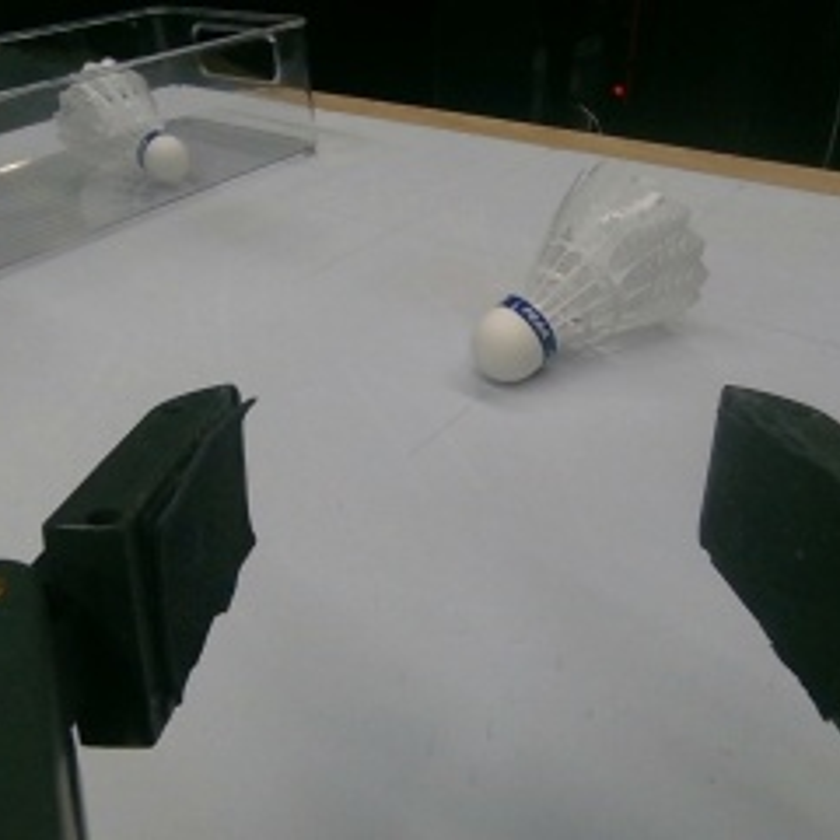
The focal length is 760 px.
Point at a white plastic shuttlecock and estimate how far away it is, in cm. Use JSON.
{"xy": [110, 127], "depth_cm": 37.4}
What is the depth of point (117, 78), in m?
0.365
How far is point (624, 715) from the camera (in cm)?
15.9
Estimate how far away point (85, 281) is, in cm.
35.0
